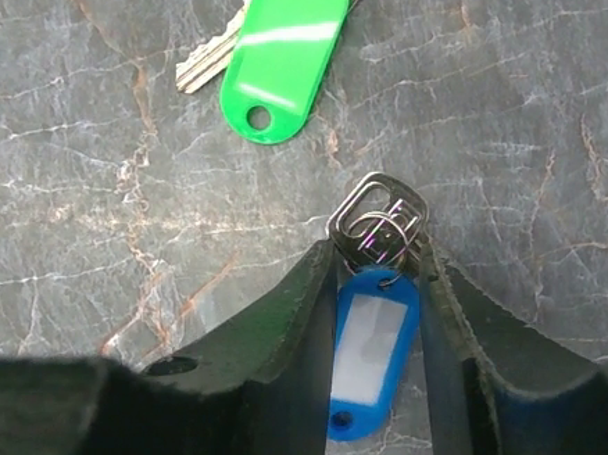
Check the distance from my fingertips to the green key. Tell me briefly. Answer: 62mm in a straight line.
